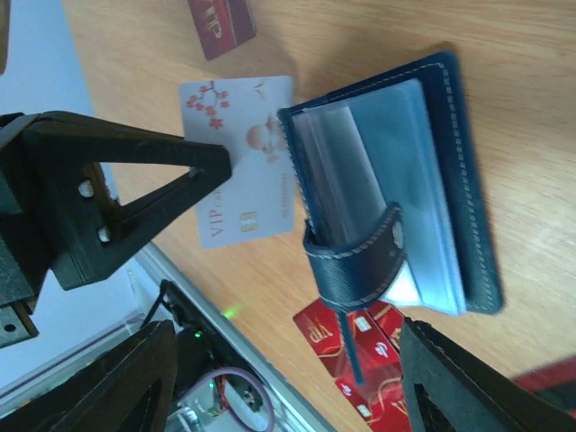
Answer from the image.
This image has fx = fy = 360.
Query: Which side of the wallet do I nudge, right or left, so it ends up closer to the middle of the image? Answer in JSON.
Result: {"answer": "right"}
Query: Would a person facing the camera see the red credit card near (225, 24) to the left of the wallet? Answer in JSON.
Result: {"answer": "no"}
